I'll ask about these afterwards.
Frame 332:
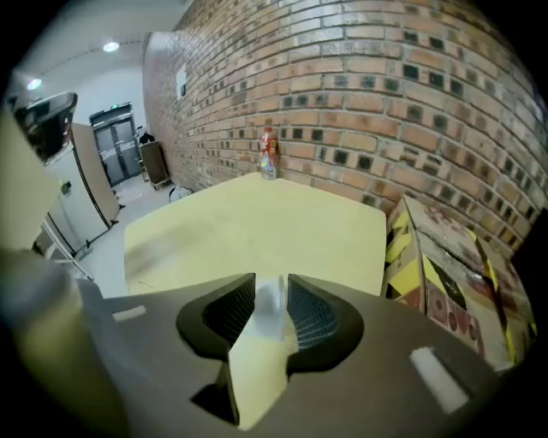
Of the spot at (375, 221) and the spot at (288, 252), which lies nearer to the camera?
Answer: The spot at (288, 252)
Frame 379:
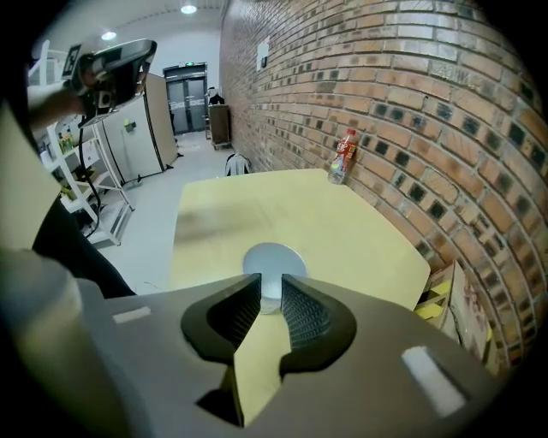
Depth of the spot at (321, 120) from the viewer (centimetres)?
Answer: About 49.8 centimeters
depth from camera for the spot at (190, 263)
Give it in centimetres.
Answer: About 20.5 centimeters
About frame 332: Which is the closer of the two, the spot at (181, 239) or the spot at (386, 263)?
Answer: The spot at (386, 263)
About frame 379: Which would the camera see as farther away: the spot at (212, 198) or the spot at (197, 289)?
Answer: The spot at (212, 198)
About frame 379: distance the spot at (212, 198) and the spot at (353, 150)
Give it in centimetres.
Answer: About 48.6 centimeters
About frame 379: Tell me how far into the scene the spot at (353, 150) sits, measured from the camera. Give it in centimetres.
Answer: About 38.7 centimeters
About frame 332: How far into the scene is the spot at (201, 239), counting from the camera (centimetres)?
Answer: About 25.4 centimeters
